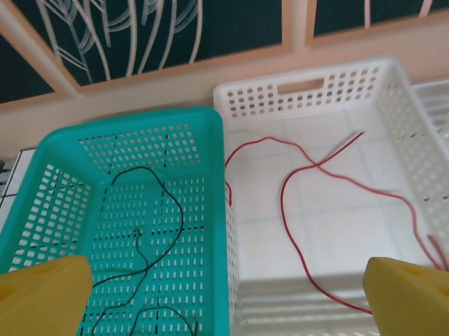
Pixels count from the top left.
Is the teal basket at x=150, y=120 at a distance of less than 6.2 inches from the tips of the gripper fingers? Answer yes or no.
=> No.
